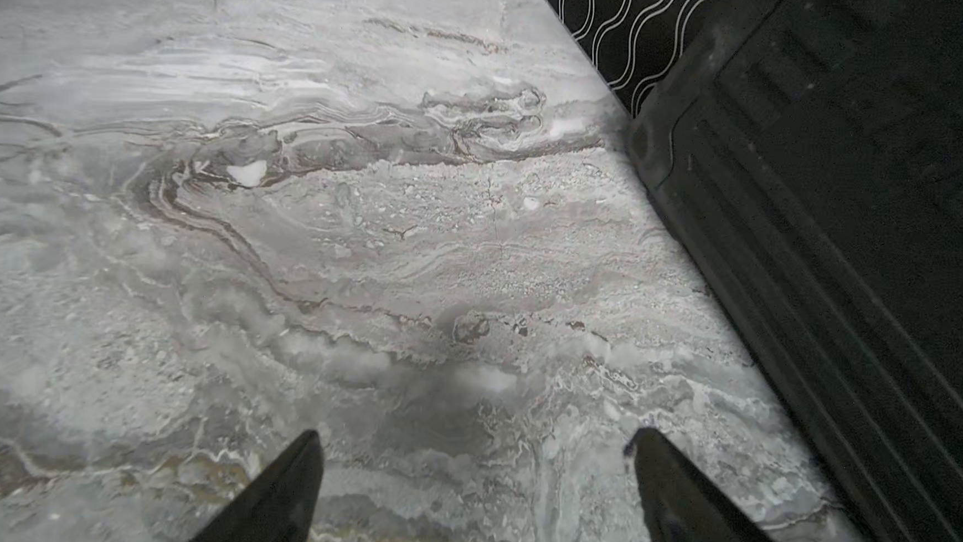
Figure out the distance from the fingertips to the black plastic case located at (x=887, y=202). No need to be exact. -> 0.18 m
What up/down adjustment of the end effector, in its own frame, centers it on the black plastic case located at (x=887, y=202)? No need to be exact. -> up 0.03 m
